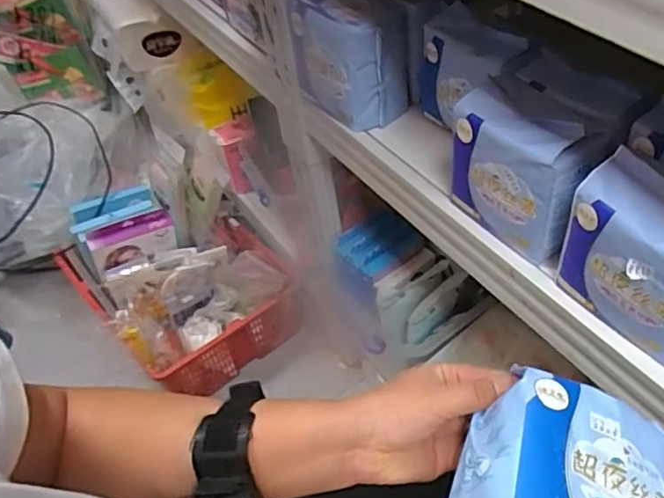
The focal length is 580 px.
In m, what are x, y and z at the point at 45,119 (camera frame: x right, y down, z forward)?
(-0.561, -0.262, 1.324)

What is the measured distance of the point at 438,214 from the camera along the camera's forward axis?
0.61m

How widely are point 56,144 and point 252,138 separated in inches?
14.54

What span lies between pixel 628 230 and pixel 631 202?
0.02 meters

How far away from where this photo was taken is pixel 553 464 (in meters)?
0.30

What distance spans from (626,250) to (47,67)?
1.29 meters

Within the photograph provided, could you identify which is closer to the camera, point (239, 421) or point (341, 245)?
point (239, 421)

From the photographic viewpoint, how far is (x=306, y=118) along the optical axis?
0.77m

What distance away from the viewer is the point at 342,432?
382 mm

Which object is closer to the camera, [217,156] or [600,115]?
[600,115]

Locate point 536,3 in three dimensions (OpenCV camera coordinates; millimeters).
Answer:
(132, -159, 358)

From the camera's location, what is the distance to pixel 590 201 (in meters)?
0.42

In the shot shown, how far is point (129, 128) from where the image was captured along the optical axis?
143.0 centimetres

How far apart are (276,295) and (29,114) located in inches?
23.42

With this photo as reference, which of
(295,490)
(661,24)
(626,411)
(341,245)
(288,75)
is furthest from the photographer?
(341,245)

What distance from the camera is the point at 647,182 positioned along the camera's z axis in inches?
15.46

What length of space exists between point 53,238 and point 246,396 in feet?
3.34

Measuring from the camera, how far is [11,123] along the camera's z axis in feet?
4.22

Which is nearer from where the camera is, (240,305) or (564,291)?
(564,291)

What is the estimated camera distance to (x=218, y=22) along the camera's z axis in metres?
0.97

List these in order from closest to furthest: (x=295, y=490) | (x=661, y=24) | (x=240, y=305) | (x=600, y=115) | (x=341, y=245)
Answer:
(x=661, y=24), (x=295, y=490), (x=600, y=115), (x=341, y=245), (x=240, y=305)

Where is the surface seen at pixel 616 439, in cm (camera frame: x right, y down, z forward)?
(17.1, 11.6, 32.5)

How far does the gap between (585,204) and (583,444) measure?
18.7 cm
